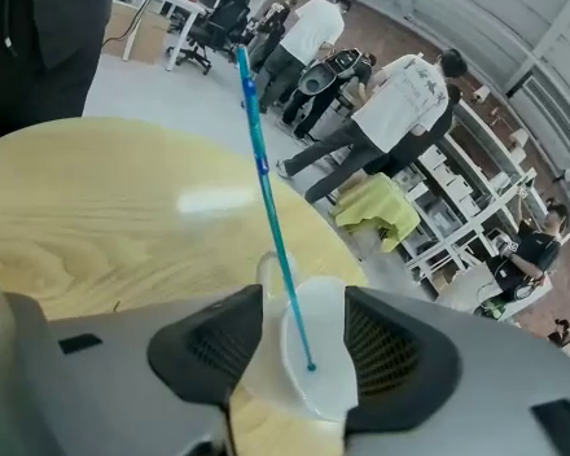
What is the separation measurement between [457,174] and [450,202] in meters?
0.572

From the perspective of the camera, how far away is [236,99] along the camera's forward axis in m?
2.221

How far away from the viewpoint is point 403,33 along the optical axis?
6.530ft

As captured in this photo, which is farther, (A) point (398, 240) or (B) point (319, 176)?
(B) point (319, 176)

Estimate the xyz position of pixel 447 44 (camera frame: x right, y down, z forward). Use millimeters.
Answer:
(2606, -2848, 1658)

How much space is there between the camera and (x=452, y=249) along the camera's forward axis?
2076 millimetres

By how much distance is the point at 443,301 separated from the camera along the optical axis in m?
1.410

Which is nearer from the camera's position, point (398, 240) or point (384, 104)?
point (384, 104)

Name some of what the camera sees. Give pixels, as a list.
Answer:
- cup (321, 369)
- star stick (272, 207)

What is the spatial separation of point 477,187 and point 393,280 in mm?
1967

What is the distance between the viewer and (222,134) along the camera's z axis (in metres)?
1.684

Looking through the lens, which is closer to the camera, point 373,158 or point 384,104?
point 384,104

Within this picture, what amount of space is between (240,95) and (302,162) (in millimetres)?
1647

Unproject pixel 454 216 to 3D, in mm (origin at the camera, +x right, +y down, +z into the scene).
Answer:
(2130, -56, 1988)

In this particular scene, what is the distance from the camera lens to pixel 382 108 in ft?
3.525

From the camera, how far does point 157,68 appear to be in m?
1.501

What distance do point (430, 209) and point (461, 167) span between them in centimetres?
92.5

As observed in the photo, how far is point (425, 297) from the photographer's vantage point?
2347mm
